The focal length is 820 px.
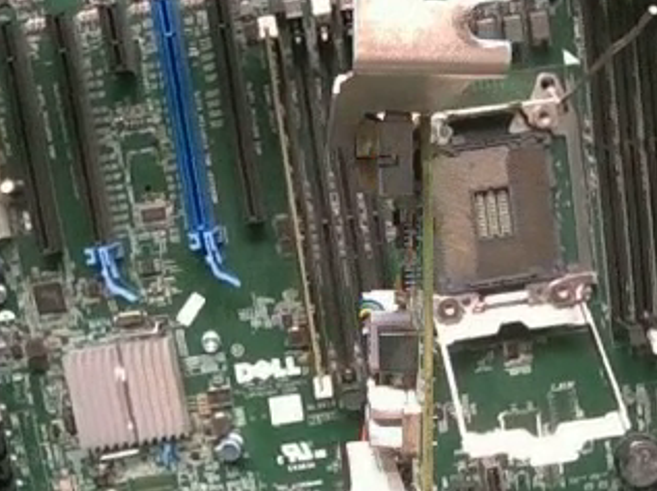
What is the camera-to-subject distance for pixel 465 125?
0.327m

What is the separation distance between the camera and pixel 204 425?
33.6 cm

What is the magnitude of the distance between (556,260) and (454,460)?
0.094 metres

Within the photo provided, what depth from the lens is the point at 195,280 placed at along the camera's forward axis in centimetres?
33.1

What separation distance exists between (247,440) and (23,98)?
0.163 metres

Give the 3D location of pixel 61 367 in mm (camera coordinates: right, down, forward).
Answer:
(-110, 50, 333)

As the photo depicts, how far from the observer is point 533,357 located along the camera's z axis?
336 millimetres

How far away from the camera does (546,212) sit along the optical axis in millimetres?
330

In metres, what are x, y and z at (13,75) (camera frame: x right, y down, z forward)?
(-0.121, -0.065, 0.318)

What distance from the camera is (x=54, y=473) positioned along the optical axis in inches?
13.24

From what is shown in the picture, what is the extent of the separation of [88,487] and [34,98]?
0.160 meters

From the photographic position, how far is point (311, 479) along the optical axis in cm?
33.9

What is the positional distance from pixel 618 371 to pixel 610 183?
0.079 meters

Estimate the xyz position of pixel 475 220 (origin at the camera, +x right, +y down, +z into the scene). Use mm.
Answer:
(59, -10, 330)

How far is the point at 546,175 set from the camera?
0.328 m

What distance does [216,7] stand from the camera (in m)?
0.315

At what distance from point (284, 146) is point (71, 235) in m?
0.099

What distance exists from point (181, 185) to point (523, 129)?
13.8 cm
